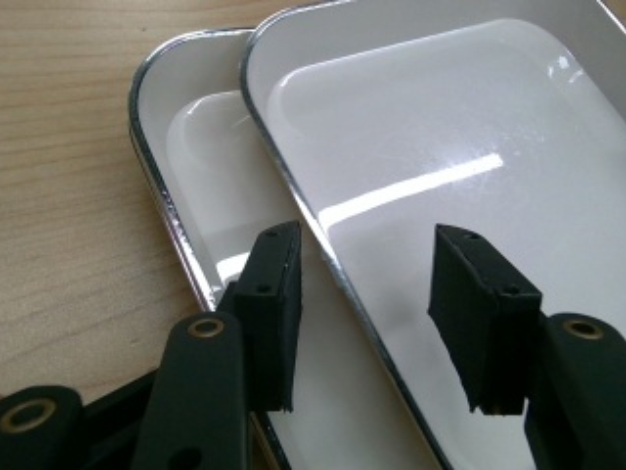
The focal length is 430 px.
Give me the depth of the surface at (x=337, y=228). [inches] It's 4.4 in away.
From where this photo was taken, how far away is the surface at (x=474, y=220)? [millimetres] Approximately 127 mm.
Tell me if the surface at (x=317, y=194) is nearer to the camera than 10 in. Yep
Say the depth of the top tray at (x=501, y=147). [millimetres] It's 144 mm away.
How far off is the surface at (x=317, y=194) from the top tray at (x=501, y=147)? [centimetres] About 7.3 cm.
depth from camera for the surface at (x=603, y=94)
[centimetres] Approximately 16.3 cm.
